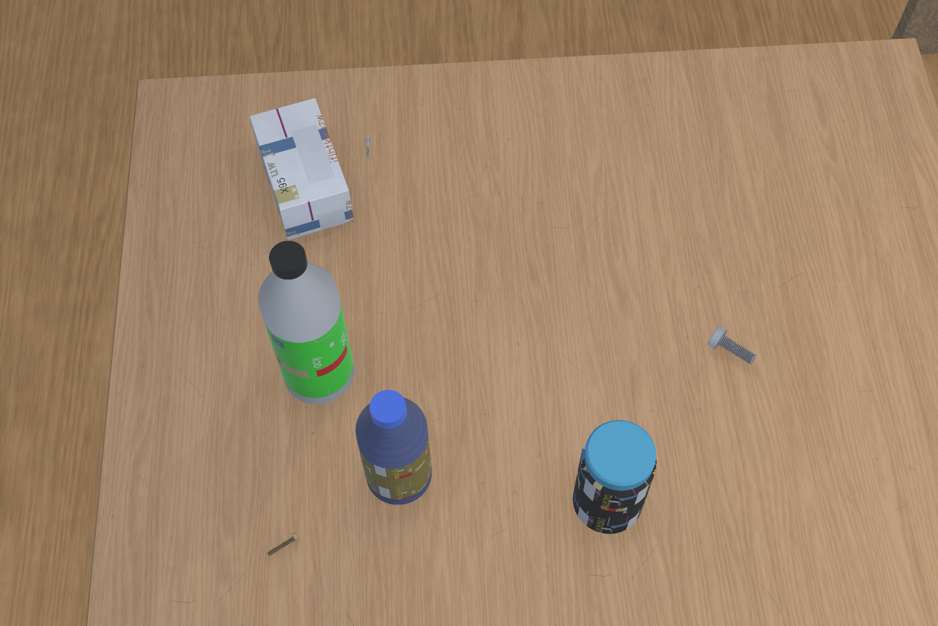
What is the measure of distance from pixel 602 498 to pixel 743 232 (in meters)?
0.379

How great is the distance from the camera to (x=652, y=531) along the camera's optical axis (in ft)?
3.540

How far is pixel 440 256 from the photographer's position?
1.223 metres

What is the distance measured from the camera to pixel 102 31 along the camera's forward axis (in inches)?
100.18

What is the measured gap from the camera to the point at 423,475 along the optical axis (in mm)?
1061

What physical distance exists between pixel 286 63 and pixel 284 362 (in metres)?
1.546

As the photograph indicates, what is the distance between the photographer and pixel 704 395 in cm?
114.4

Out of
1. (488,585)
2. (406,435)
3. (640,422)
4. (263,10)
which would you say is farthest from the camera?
(263,10)

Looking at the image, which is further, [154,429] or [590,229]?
[590,229]

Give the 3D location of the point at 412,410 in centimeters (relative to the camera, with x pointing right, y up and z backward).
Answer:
(-4.8, -8.3, -100.6)

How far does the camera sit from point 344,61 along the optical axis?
249.7cm

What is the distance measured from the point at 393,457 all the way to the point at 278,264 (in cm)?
18.9

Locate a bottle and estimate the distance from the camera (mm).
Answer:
(394, 448), 992 mm

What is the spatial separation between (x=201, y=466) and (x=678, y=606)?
1.507ft

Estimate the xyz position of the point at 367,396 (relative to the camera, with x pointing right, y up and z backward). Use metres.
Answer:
(-0.099, -0.081, -1.147)

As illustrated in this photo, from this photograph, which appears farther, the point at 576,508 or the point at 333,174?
the point at 333,174

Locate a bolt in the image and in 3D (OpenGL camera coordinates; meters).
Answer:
[730,345], at (0.256, -0.032, -1.153)

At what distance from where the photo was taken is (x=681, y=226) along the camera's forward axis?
4.061ft

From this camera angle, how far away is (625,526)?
1.063m
